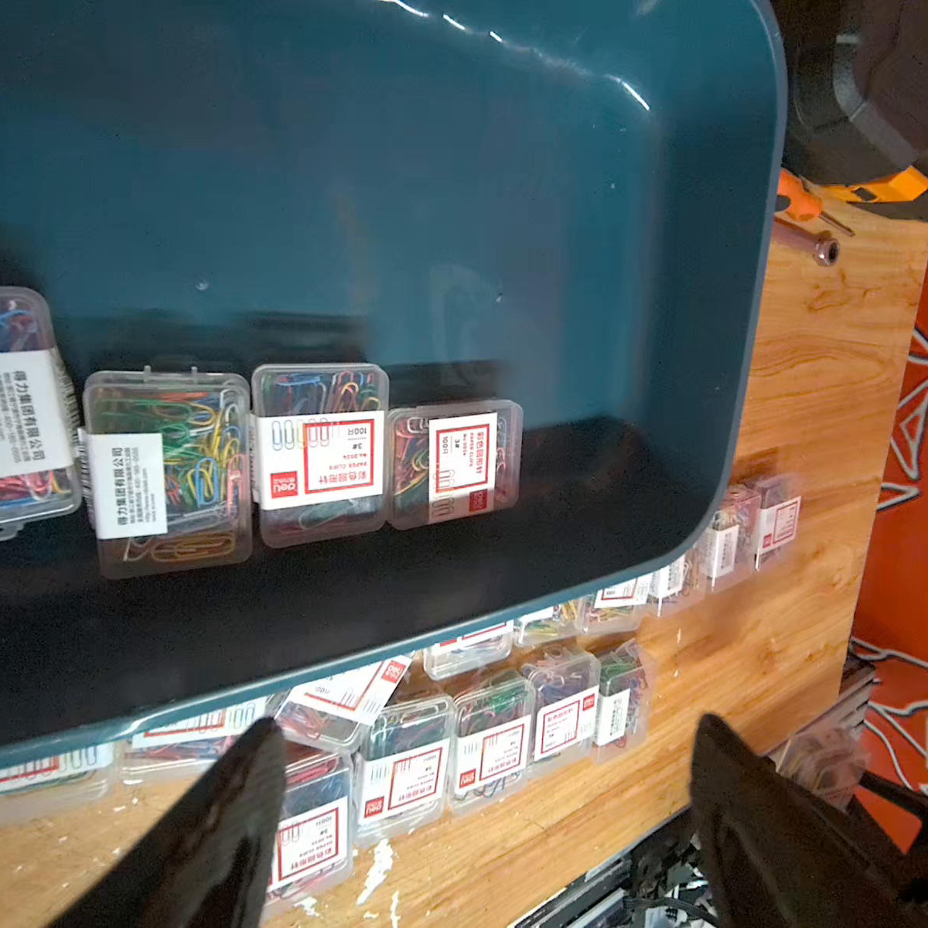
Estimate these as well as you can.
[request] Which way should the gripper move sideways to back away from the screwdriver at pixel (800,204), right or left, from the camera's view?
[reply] left
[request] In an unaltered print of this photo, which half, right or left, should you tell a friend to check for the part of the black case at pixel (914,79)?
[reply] right
